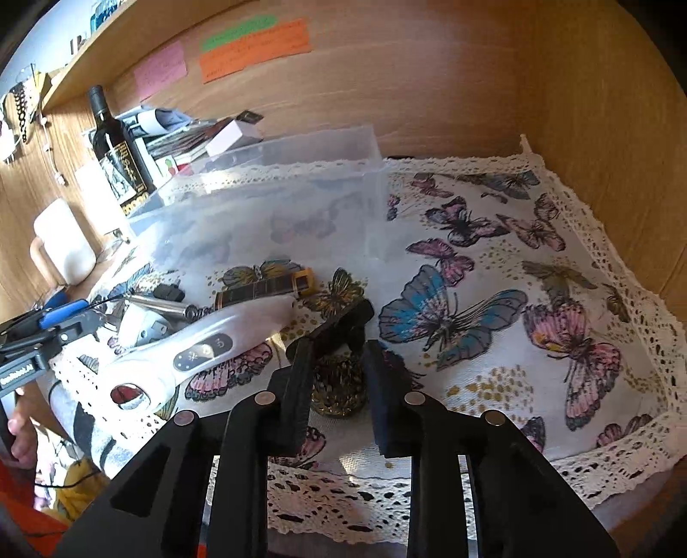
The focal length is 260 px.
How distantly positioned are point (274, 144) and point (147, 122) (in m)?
0.238

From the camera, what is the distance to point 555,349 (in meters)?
0.114

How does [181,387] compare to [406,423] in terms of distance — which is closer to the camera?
[406,423]

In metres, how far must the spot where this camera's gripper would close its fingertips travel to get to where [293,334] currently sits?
0.048

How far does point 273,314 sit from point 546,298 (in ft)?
0.571

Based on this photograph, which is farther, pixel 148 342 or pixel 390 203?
pixel 390 203

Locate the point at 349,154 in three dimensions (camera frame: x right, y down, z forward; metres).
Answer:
(0.016, -0.162, 0.303)

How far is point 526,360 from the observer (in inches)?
4.48

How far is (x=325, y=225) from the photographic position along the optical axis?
196 mm

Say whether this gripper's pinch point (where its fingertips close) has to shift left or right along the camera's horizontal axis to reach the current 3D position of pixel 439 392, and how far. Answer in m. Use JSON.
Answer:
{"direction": "right", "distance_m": 0.045}

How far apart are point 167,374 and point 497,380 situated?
18.3 centimetres

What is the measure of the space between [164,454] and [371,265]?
180 millimetres

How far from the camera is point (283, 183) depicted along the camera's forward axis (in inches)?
6.75

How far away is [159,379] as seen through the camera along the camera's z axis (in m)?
0.125

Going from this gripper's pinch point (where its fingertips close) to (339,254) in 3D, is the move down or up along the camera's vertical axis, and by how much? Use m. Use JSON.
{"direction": "up", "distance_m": 0.061}

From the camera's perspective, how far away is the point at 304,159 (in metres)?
0.313

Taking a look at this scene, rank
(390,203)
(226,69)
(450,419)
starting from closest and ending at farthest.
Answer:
(450,419)
(390,203)
(226,69)

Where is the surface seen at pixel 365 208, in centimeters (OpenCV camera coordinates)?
(2.0, -5.4, 18.1)

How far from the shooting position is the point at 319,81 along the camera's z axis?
32.5 centimetres

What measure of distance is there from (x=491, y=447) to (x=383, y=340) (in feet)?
0.338

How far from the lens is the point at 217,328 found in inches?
5.69

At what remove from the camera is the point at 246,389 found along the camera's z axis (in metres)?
0.140

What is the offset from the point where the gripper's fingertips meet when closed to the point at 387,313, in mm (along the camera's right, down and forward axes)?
(31, -18, 39)

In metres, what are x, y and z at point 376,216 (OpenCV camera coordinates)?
(0.029, -0.049, 0.185)

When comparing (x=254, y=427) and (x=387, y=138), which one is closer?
(x=254, y=427)

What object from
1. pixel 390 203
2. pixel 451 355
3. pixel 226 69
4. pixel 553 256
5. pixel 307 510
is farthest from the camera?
pixel 226 69

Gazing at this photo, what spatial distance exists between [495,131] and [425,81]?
0.453 ft
